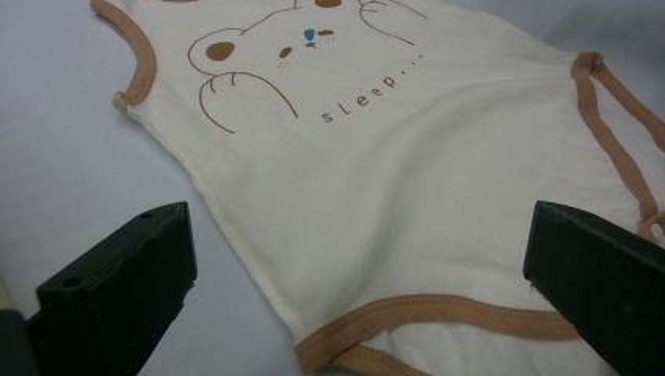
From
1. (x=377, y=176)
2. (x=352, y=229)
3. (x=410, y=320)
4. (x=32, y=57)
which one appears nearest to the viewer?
(x=410, y=320)

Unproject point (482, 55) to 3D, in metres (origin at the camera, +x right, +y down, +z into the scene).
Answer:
(0.121, -0.108, 0.273)

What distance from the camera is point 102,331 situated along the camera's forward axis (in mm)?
59

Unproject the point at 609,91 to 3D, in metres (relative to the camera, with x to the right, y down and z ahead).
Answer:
(0.206, -0.072, 0.251)

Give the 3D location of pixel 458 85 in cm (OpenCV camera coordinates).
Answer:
(9.4, -7.7, 25.1)

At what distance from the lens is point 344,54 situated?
0.877ft

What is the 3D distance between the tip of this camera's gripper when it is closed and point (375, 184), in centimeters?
8.6

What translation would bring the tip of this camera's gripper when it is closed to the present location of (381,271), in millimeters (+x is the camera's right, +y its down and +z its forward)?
(15, 34, 55)

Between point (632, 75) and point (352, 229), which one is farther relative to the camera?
point (632, 75)

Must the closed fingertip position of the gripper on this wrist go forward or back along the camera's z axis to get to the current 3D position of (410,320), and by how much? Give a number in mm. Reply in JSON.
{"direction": "forward", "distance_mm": 42}

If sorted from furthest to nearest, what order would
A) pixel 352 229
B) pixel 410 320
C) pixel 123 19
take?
pixel 123 19, pixel 352 229, pixel 410 320

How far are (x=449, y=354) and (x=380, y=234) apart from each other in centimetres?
6.4

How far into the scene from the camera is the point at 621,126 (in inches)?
9.13

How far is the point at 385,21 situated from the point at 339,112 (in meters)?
0.122

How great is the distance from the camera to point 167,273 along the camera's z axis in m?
0.079

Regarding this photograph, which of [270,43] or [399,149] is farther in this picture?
[270,43]

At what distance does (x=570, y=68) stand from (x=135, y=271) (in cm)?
32.2

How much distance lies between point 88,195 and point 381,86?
0.646 feet

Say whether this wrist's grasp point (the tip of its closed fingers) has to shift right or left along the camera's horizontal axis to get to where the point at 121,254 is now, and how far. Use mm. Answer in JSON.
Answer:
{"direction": "left", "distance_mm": 51}

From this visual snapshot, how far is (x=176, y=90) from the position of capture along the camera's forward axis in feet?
0.778

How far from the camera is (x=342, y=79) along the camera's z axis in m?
0.250

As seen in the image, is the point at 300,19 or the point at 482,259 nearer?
the point at 482,259

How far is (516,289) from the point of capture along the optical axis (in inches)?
6.53

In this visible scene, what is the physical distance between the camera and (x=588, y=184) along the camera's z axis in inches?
7.98

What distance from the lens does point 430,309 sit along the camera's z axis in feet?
0.521

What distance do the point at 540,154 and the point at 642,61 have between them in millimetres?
155

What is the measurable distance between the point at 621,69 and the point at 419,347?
0.912 feet
